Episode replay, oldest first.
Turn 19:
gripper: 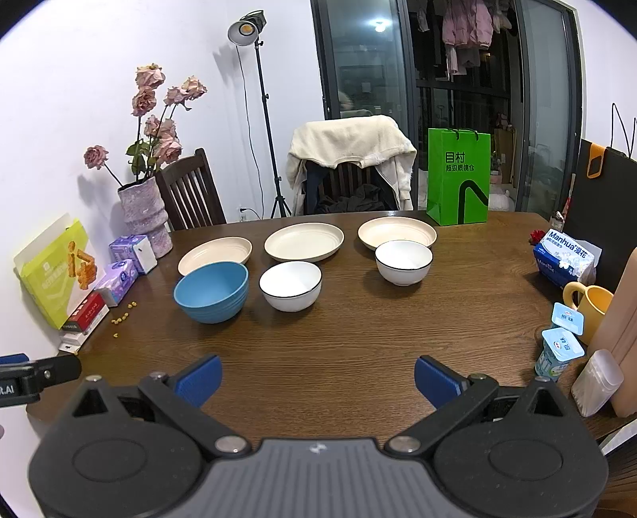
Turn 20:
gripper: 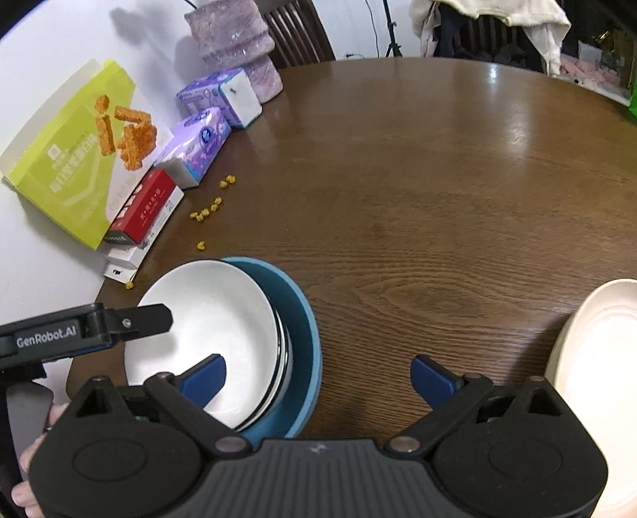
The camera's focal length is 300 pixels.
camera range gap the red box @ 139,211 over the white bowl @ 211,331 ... 4.5 inches
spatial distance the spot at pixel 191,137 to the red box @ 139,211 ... 5.5 inches
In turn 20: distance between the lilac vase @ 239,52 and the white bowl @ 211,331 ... 19.1 inches
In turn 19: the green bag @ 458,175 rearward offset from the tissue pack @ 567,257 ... 10.9 inches
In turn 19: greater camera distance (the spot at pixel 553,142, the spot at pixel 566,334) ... the spot at pixel 553,142
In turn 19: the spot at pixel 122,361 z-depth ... 19.2 inches
